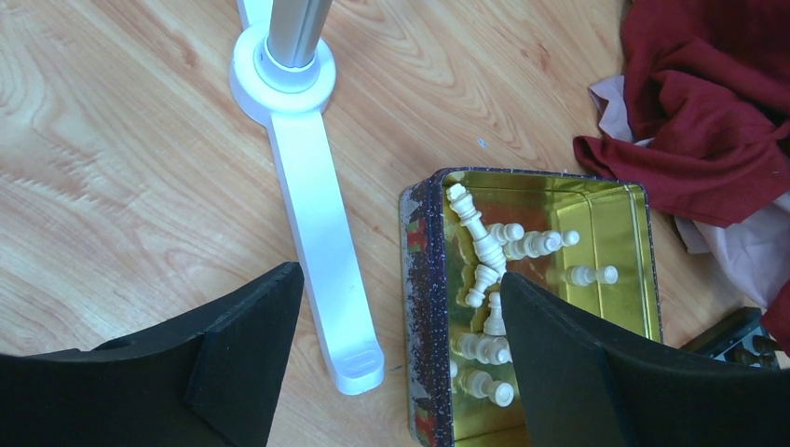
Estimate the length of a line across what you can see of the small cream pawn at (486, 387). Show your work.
True size ≈ 3.3 cm
Edges: (465, 377), (512, 400)
Size in pixels = √((512 - 465)² + (400 - 377)²) = 52 px
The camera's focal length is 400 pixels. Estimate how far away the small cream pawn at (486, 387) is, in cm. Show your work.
Distance from the camera = focal length × true size / size in pixels = 400 × 3.3 / 52 = 25.4 cm
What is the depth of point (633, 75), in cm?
35.9
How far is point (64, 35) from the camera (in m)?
0.21
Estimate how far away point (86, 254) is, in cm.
19.9
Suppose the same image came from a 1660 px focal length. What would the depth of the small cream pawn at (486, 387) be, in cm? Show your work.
Distance from the camera = focal length × true size / size in pixels = 1660 × 3.3 / 52 = 105.3 cm
